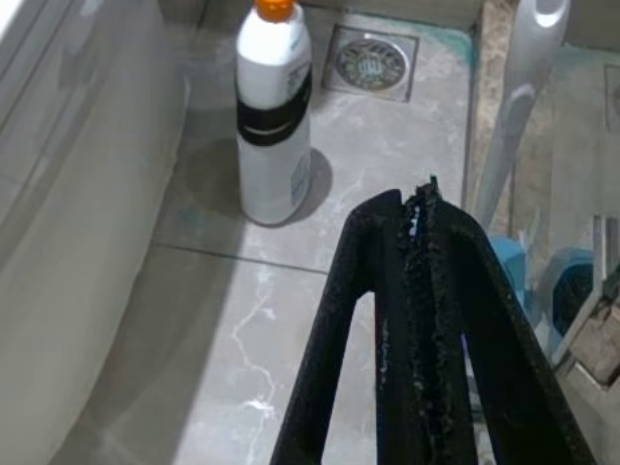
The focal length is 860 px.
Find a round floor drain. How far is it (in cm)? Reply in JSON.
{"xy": [371, 64], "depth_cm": 96.0}
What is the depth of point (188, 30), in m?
0.97
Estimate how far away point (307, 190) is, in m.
0.84
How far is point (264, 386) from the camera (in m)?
0.76
